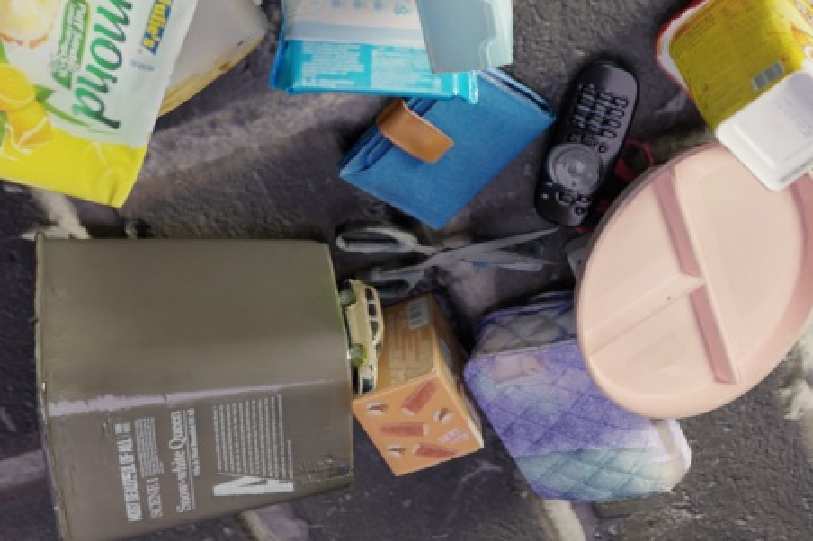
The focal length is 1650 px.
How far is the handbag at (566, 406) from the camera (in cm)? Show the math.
Edge pixels: (490, 313), (644, 498)
True span parallel to the image plane ≈ 19.4 cm
Span in pixels = √((644 − 490)² + (498 − 313)²) = 241 px
Depth = focal length × true span / span in pixels = 1650 × 19.4 / 241 = 132.8 cm
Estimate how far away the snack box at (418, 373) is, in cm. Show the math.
Edge pixels: (386, 308), (435, 466)
True span parallel to the image plane ≈ 13.0 cm
Span in pixels = √((435 − 386)² + (466 − 308)²) = 165 px
Depth = focal length × true span / span in pixels = 1650 × 13.0 / 165 = 130.0 cm
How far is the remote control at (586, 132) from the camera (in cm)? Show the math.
Edge pixels: (617, 60), (553, 225)
True span parallel to the image plane ≈ 12.9 cm
Span in pixels = √((617 − 553)² + (225 − 60)²) = 177 px
Depth = focal length × true span / span in pixels = 1650 × 12.9 / 177 = 120.3 cm
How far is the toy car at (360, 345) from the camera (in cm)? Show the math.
Edge pixels: (355, 279), (373, 390)
True span parallel to the image plane ≈ 8.5 cm
Span in pixels = √((373 − 355)² + (390 − 279)²) = 112 px
Depth = focal length × true span / span in pixels = 1650 × 8.5 / 112 = 125.2 cm
